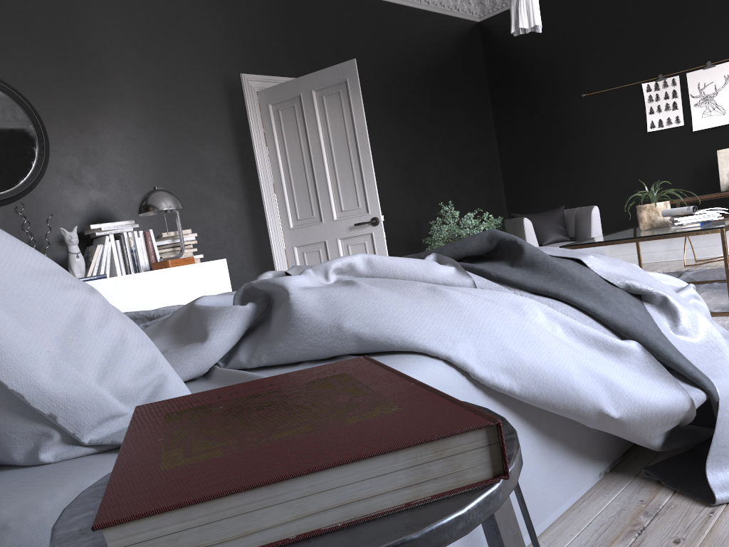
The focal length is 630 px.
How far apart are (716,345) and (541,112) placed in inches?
274

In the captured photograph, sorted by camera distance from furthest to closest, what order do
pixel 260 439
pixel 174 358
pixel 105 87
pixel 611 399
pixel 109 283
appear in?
pixel 105 87, pixel 109 283, pixel 611 399, pixel 174 358, pixel 260 439

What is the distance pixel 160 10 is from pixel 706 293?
494 cm

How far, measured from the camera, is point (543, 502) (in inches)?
66.5

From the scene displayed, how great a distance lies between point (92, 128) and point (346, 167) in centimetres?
207

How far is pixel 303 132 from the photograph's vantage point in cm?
574

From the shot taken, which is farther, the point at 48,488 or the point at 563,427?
the point at 563,427

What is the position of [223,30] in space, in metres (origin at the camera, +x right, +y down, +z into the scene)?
(-1.27, -2.30, 5.68)

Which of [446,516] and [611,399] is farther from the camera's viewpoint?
[611,399]

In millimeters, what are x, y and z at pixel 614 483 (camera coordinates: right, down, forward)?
(760, 599, 1918)

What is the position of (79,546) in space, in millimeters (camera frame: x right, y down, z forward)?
(-208, 190, 461)

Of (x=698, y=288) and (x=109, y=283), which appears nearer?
(x=109, y=283)

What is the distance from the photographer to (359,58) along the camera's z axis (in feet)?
22.7

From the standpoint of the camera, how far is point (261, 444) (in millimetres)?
486

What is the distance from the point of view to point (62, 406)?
0.99 meters

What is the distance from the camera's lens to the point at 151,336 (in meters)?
1.67

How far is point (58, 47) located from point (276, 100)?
6.08 feet

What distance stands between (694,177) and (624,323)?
631 centimetres

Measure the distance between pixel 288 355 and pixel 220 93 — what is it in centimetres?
467

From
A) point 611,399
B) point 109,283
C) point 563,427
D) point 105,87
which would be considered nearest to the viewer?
point 611,399

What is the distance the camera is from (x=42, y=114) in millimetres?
4534

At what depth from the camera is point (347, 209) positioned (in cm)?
564

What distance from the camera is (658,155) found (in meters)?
7.37
